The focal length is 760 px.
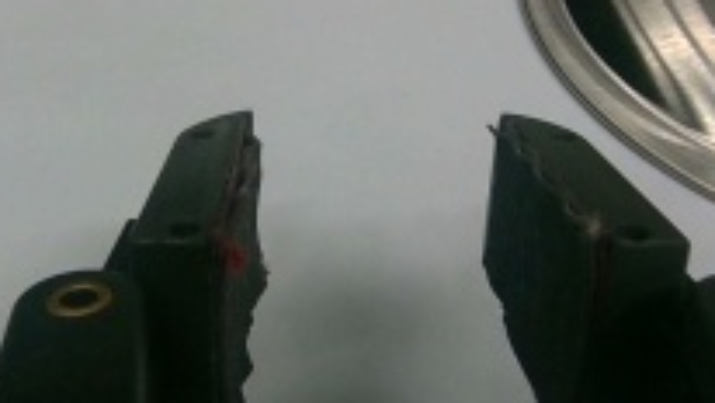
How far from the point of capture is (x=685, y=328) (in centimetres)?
6.7

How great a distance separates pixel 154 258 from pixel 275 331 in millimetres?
62

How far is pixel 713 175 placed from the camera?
0.152 meters

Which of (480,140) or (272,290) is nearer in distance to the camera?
(272,290)

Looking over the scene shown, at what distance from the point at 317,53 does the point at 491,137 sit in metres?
0.044

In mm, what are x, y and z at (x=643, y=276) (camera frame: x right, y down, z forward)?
(25, 7, 69)

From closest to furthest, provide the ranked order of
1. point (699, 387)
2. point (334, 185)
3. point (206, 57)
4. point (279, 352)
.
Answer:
point (699, 387), point (279, 352), point (334, 185), point (206, 57)

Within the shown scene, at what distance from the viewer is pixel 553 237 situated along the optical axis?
7.8 cm

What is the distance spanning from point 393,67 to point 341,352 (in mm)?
70

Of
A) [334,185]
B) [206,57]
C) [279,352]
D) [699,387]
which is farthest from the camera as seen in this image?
[206,57]

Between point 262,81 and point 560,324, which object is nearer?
point 560,324

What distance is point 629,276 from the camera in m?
0.069

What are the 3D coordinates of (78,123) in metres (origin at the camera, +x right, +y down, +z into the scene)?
(-0.059, -0.016, 0.154)

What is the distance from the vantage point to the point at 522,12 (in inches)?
7.22

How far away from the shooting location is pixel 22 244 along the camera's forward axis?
0.136 metres

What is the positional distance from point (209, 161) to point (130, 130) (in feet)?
0.254

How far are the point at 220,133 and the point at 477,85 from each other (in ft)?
0.298

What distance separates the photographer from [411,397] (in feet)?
0.405

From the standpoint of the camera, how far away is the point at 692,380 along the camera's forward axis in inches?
2.55

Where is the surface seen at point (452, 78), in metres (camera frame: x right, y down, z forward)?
(0.021, -0.028, 0.168)

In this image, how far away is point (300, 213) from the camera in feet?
0.472

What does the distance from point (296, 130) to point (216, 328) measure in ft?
0.296

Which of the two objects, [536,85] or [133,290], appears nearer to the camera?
[133,290]
